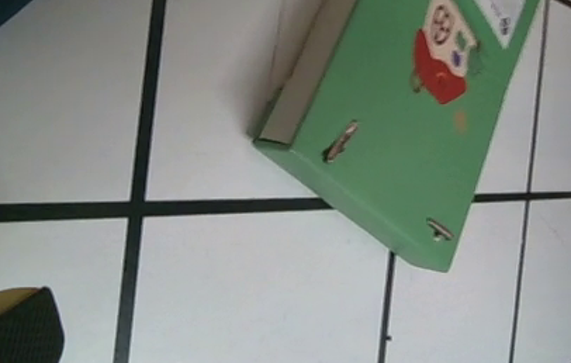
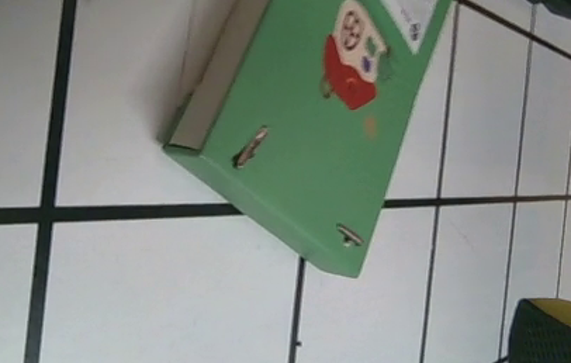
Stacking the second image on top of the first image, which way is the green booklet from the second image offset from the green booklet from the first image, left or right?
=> left
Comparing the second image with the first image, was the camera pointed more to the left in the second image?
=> no
